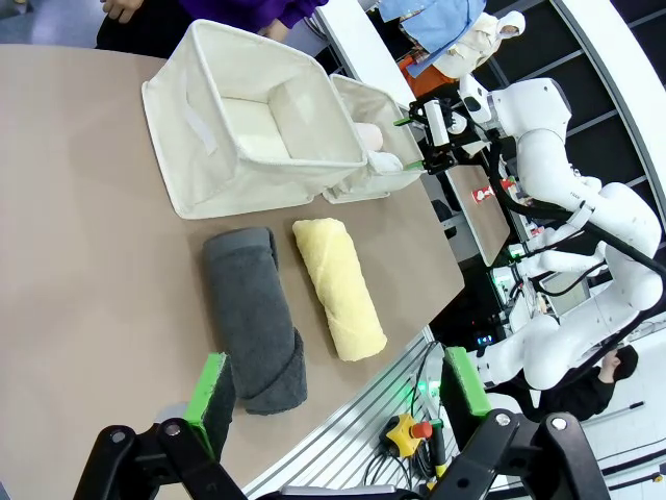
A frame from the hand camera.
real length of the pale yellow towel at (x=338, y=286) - 21.4 centimeters
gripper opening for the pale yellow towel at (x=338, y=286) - 7.6 centimeters
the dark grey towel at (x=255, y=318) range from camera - 38.9 centimeters
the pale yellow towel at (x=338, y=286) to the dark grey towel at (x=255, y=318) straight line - 17.6 centimeters
